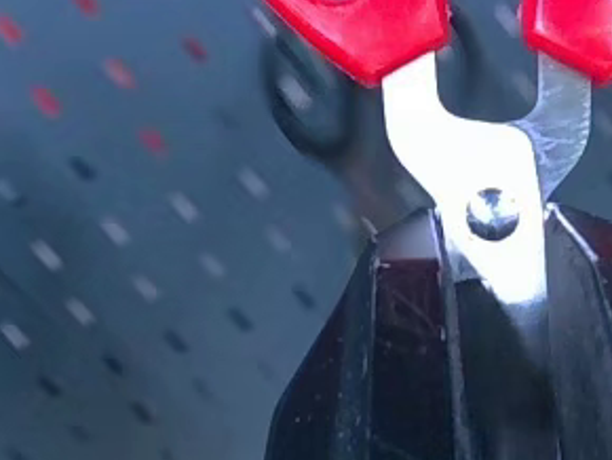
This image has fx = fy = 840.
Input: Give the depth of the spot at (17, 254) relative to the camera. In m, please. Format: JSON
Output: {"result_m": 0.292}
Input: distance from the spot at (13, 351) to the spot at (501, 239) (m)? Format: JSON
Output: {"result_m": 0.248}
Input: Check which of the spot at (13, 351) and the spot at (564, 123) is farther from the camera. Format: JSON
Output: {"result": "spot at (13, 351)"}
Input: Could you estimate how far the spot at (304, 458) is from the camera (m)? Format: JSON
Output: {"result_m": 0.068}
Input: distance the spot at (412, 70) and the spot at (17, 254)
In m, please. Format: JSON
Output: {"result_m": 0.223}
